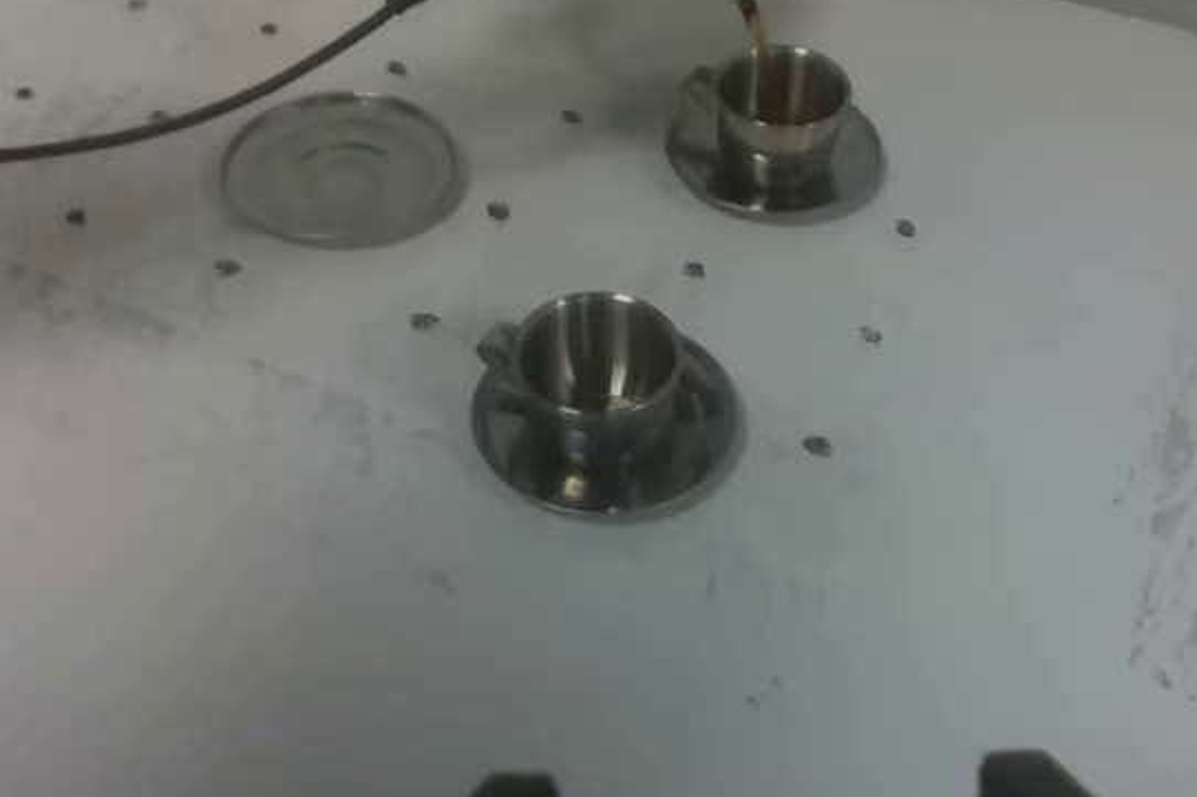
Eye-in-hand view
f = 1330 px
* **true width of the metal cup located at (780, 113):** 6.1 centimetres
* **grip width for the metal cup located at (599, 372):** 5.9 centimetres
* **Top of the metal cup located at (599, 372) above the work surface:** 4.1 centimetres
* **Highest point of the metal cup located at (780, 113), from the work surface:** 4.1 centimetres
